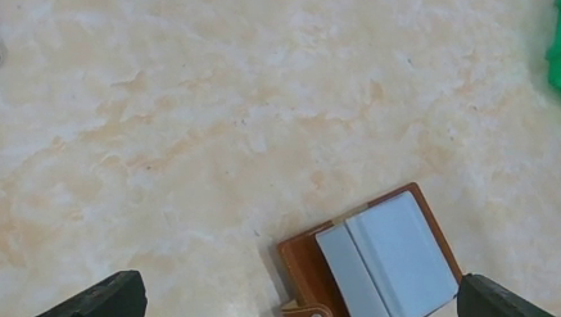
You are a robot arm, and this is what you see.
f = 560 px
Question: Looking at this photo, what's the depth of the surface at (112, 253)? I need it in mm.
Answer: 358 mm

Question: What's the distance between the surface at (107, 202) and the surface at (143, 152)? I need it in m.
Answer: 0.045 m

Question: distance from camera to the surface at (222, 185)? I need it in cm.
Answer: 40.9 cm

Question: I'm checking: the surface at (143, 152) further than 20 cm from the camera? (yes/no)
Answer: Yes

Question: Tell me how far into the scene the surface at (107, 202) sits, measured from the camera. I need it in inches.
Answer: 14.5 in

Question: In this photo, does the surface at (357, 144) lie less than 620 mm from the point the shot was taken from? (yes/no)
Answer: Yes

